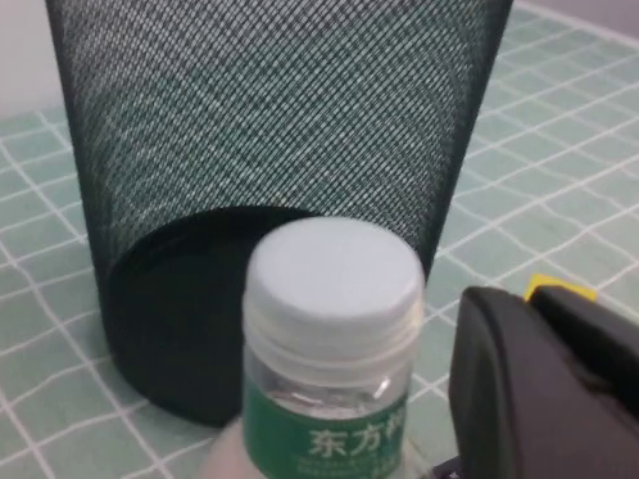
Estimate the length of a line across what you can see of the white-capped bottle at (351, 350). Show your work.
Physical size ~ 3.7 cm
Opposite edges: (244, 345), (415, 354)
Size in pixels = sqrt((415 - 244)**2 + (354 - 345)**2) = 171 px
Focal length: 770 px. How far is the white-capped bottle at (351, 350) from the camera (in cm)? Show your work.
Depth = focal length * physical size / size in pixels = 770 * 3.7 / 171 = 16.7 cm
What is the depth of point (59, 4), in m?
0.304
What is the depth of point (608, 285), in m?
0.477
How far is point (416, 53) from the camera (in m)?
0.285
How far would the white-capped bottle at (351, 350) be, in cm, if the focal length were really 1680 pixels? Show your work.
Depth = focal length * physical size / size in pixels = 1680 * 3.7 / 171 = 36.4 cm
